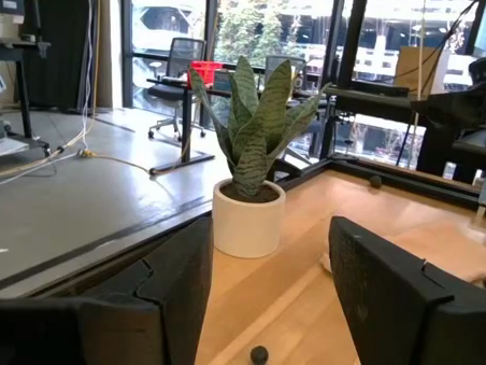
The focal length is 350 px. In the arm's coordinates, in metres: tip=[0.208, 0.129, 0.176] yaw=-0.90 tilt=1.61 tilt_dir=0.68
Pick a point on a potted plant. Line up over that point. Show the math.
Potted plant: at (258, 126)
Where the gripper would land: below the picture
Offset right in the picture ≈ 0.009 m
Offset up in the picture ≈ 0.304 m
Picture right, in the arm's axes = (cos(yaw), sin(yaw)) = (cos(-0.90), sin(-0.90)) = (0.622, -0.783)
Picture up, in the arm's axes = (-sin(yaw), cos(yaw)) = (0.783, 0.622)
Move = offset right * picture right + offset up * picture up = 0.009 * (0.622, -0.783) + 0.304 * (0.783, 0.622) = (0.244, 0.182) m
Target = tip + move = (0.208, 0.129) + (0.244, 0.182) = (0.452, 0.311) m
Distance to move = sqrt(0.244^2 + 0.182^2) = 0.304 m
Lined up to begin with (within 0.02 m)? 0.304 >= 0.02, so no
